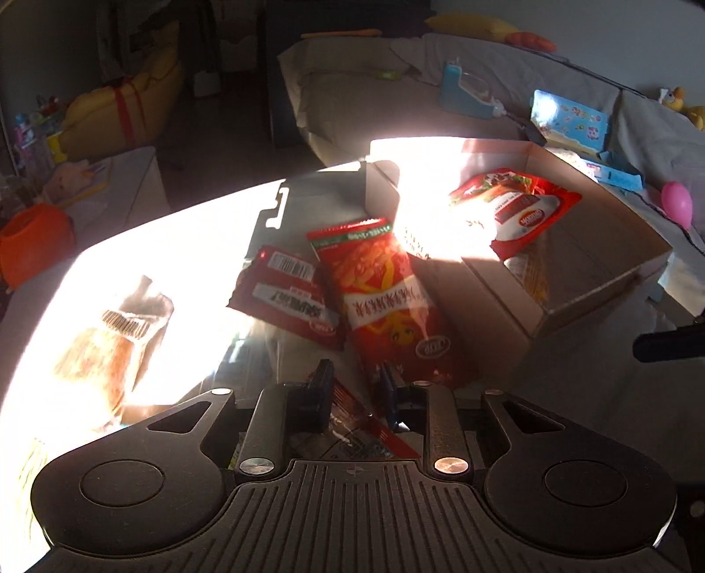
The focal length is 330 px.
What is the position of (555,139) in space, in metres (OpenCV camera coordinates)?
(0.625, -0.469, 0.800)

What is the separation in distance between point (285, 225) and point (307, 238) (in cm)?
4.0

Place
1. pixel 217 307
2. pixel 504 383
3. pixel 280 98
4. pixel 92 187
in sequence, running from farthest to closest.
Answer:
pixel 280 98
pixel 92 187
pixel 217 307
pixel 504 383

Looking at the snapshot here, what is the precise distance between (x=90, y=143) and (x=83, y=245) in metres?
1.184

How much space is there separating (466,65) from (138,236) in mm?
1501

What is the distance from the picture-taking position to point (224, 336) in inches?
7.47

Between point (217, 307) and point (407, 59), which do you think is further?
point (407, 59)

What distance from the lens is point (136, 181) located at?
639 mm

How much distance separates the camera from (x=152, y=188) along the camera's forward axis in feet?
2.408

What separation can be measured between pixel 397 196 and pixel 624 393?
8.68 inches

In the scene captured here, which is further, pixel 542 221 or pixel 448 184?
pixel 448 184

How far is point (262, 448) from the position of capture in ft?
0.222

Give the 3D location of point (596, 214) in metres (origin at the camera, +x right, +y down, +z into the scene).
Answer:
(0.239, -0.075, 0.252)

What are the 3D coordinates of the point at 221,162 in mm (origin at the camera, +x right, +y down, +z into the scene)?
(-729, -713, 1627)

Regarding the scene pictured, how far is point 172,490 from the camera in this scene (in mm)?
49

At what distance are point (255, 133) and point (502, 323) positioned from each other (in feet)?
7.228

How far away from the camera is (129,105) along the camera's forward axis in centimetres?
111.2

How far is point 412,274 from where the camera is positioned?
0.718ft

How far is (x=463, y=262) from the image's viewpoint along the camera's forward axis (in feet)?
0.564

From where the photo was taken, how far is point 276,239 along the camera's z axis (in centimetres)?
26.1

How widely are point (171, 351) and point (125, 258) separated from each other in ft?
0.420

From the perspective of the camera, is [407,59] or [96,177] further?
[407,59]

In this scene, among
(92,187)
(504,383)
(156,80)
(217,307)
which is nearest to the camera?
(504,383)
